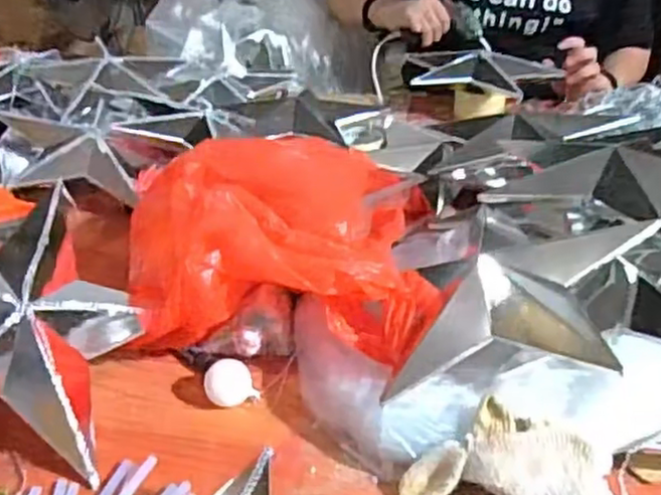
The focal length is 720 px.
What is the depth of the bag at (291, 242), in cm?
69.9
